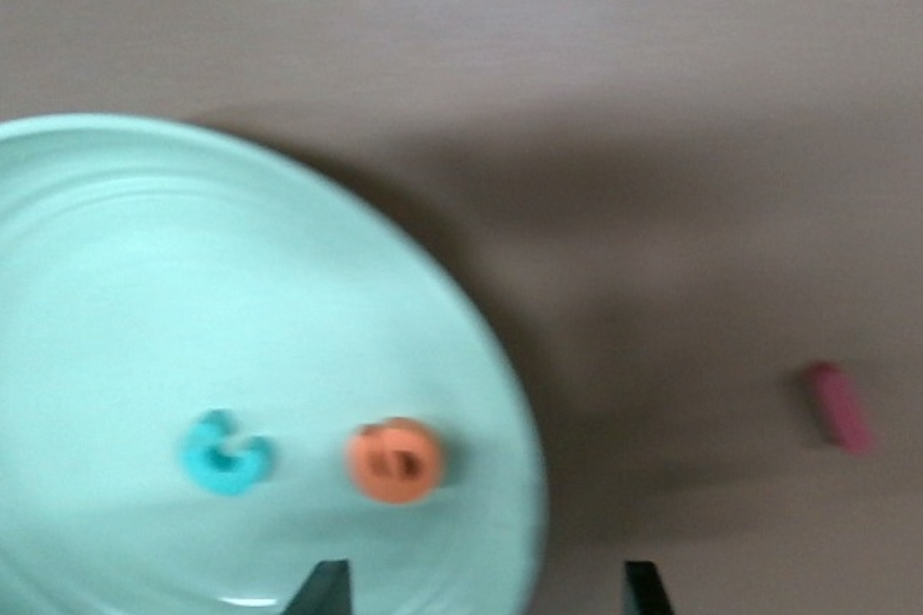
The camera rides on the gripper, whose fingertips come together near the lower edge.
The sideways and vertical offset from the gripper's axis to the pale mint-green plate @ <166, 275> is 8.7 cm to the left and 7.7 cm up.
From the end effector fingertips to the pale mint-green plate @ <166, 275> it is 11.9 cm.
